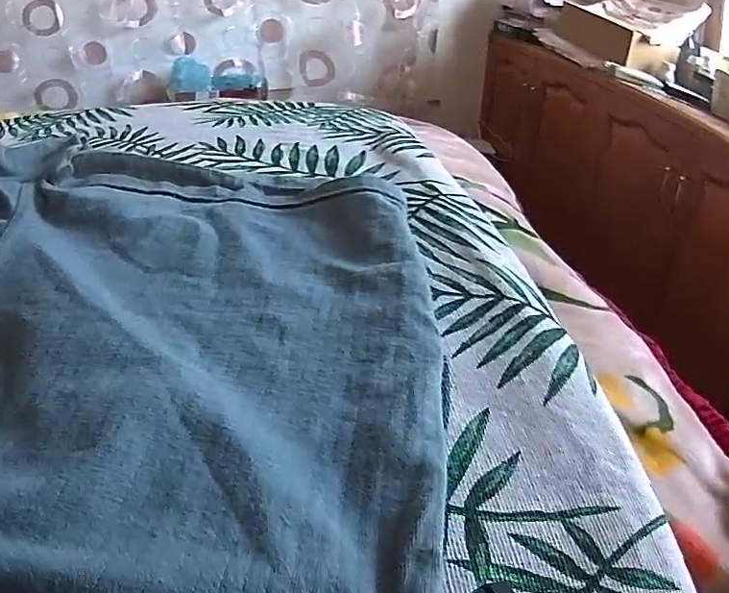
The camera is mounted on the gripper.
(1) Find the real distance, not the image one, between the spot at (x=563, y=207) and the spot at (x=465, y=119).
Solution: Going straight from the spot at (x=563, y=207) to the spot at (x=465, y=119) covers 0.65 m.
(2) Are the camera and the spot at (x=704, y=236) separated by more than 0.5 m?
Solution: Yes.
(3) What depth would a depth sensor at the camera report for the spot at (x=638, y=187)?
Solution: From the look of it, the spot at (x=638, y=187) is 1.39 m from the camera.
